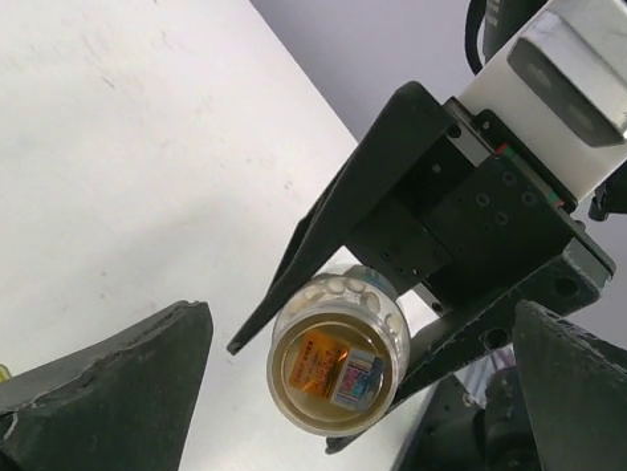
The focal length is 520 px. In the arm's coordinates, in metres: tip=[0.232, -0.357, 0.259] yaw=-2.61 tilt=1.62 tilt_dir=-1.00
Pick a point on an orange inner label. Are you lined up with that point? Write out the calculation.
Orange inner label: pixel (321, 350)
Going straight down, the gripper lands at: (339, 325)
Error right in the image ≈ 0.001 m
Error up in the image ≈ -0.005 m
Image right, in the arm's axes = (cos(yaw), sin(yaw)) = (cos(-2.61), sin(-2.61)) = (-0.862, -0.507)
Image up, in the arm's axes = (-sin(yaw), cos(yaw)) = (0.507, -0.862)
Move = error right × image right + error up × image up = 0.001 × (-0.862, -0.507) + (-0.005) × (0.507, -0.862) = (-0.003, 0.004) m
Target = tip + move = (0.232, -0.357) + (-0.003, 0.004) = (0.229, -0.353) m
Distance to move = √((-0.003)² + 0.004²) = 0.005 m
Lined up (within 0.02 m)? 0.005 < 0.02, so yes
